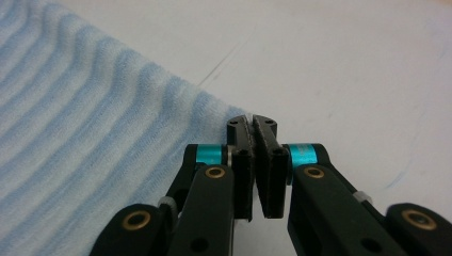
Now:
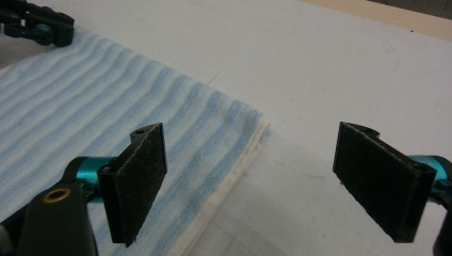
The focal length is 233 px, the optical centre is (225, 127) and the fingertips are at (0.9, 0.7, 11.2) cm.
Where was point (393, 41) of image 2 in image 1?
[438, 20]
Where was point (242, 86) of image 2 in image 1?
[256, 75]
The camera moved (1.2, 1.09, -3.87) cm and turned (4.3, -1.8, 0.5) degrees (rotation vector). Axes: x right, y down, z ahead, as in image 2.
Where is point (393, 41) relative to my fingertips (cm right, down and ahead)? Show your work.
Match in image 1: (438, 20)
Lens distortion: small
Corrected for the turn = (438, 20) rotated by (-4.3, 1.8, -0.5) degrees = (444, 36)
Shift in x = 444 - 393 = 51 px
Pixels from centre = 444 - 225 = 219 px
Depth = (focal length * move right - pixels from centre * move ahead) / shift = (233 * 1.2 - 219 * (-3.87)) / 51 = (279.6 - (-847.53)) / 51 = 1127.13 / 51 = 22.1 cm
Right of the camera: about 16.1 cm
Down from the camera: about -8.4 cm
From the fingertips = (right, down, depth) - fingertips = (16.1, -8.4, 22.1) - (0.9, 0.7, 11.2) = (15.2, -9.1, 10.9) cm
Would closing now pinch that exact spot? no
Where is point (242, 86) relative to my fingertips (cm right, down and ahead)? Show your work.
Match in image 1: (256, 75)
Lens distortion: small
Corrected for the turn = (256, 75) rotated by (-4.3, 1.8, -0.5) degrees = (263, 93)
Shift in x = 263 - 242 = 21 px
Pixels from centre = 263 - 225 = 38 px
Depth = (focal length * move right - pixels from centre * move ahead) / shift = (233 * 1.2 - 38 * (-3.87)) / 21 = (279.6 - (-147.06)) / 21 = 426.66 / 21 = 20.3 cm
Right of the camera = (x - centre x) * depth / focal length = (242 - 225) * 20.3 / 233 = 1.5 cm
Down from the camera = (y - centre y) * depth / focal length = (86 - 127) * 20.3 / 233 = -3.6 cm
From the fingertips = (right, down, depth) - fingertips = (1.5, -3.6, 20.3) - (0.9, 0.7, 11.2) = (0.6, -4.3, 9.1) cm
Would closing now pinch that exact spot? no
